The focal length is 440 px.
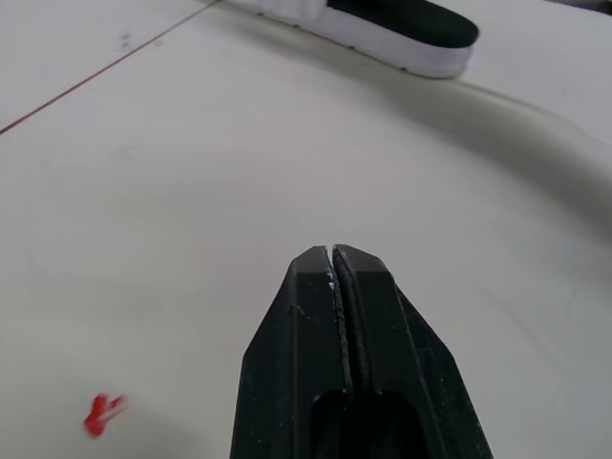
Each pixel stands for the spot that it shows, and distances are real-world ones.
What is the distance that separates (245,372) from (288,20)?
1.057 feet

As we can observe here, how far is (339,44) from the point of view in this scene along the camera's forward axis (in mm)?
337

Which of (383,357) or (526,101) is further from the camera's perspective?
(526,101)

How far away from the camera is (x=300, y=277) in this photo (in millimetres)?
77

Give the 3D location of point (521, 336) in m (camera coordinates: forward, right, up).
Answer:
(0.187, 0.090, -0.045)

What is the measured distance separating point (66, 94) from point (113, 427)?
7.59 inches

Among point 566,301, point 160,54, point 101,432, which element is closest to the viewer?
point 101,432

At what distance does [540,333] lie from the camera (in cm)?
19.1

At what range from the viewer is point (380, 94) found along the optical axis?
0.30 metres

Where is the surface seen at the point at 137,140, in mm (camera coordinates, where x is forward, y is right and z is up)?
(225, -88, 46)

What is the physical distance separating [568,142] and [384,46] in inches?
5.76

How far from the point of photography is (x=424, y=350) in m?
0.07

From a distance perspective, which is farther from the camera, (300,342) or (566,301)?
(566,301)

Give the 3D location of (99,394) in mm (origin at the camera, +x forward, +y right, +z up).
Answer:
(136, -65, -52)

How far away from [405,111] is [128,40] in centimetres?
19.3

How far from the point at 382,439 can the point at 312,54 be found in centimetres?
30.3

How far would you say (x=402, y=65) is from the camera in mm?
322

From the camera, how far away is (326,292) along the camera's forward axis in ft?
0.24

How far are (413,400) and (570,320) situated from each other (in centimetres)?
17.4

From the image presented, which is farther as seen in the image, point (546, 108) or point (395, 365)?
point (546, 108)

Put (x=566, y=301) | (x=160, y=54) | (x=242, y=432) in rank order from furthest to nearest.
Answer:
(x=160, y=54) > (x=566, y=301) > (x=242, y=432)

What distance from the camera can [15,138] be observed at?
0.21m

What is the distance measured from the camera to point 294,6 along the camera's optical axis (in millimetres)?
323
